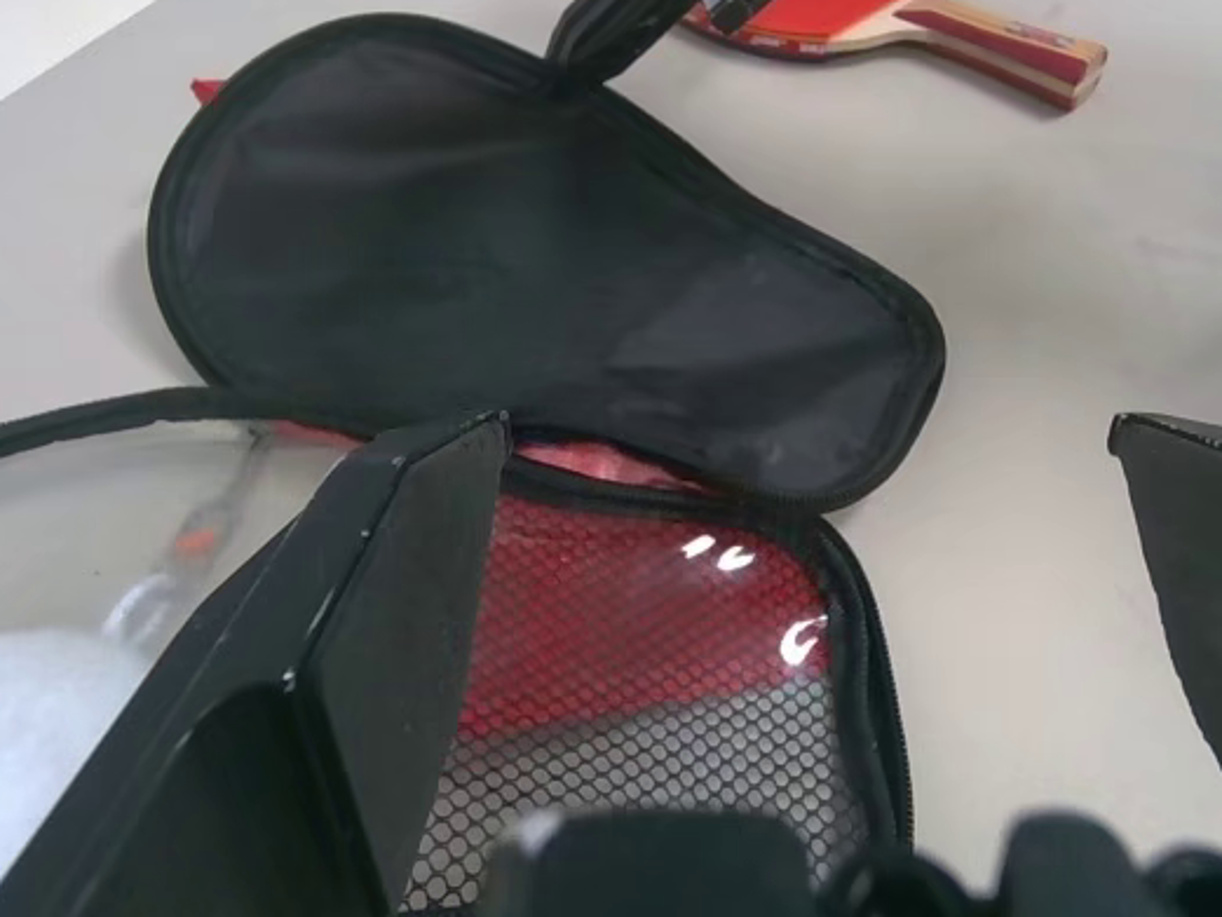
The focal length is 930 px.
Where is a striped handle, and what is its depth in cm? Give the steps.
Position in the image: (1058, 66)
Endpoints: (924, 29), (1097, 80)
Size in the image = √((1097 - 924)² + (80 - 29)²) = 180 px
Actual size ≈ 8.2 cm
Depth = focal length × actual size / size in the image = 930 × 8.2 / 180 = 42.4 cm
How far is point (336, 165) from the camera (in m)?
0.336
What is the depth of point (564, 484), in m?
0.245
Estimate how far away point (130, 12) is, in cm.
46.2
